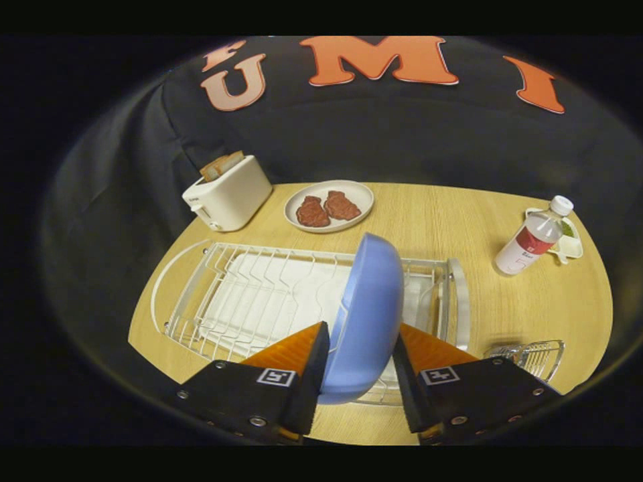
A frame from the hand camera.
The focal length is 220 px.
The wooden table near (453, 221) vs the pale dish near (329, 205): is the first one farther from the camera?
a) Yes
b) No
b) No
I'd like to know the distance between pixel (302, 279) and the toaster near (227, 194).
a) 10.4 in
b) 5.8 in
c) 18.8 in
a) 10.4 in
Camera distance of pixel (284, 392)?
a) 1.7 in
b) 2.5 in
b) 2.5 in
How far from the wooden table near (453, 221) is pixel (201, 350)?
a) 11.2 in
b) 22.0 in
b) 22.0 in
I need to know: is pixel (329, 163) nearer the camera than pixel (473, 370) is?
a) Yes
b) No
b) No
